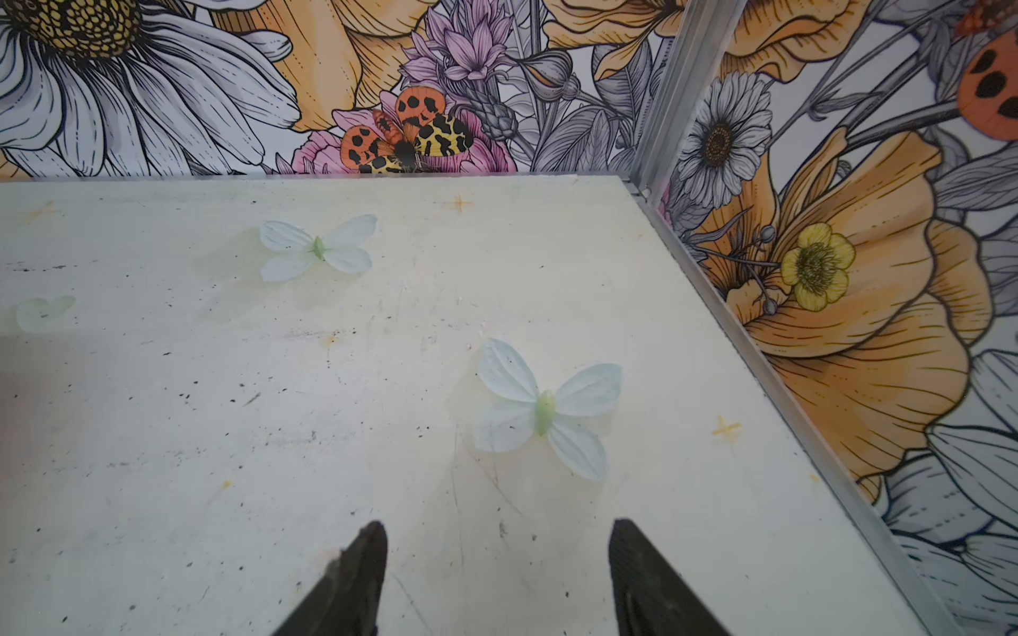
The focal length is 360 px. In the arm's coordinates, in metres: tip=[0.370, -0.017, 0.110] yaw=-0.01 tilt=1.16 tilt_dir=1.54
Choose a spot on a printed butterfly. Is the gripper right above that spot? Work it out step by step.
Printed butterfly: at (429, 133)
Going straight down, the gripper lands at: (483, 589)
Offset right in the image ≈ -0.073 m
Offset up in the image ≈ 0.409 m
Image right, in the arm's axes = (cos(yaw), sin(yaw)) = (cos(-0.01), sin(-0.01)) = (1.000, -0.010)
Image up, in the arm's axes = (-sin(yaw), cos(yaw)) = (0.010, 1.000)
Move = offset right * image right + offset up * image up = -0.073 * (1.000, -0.010) + 0.409 * (0.010, 1.000) = (-0.069, 0.410) m
New position = tip + move = (0.370, -0.017) + (-0.069, 0.410) = (0.301, 0.393) m
Length of the move = sqrt((-0.069)^2 + 0.410^2) = 0.416 m
Lined up (within 0.02 m)? 0.416 >= 0.02, so no
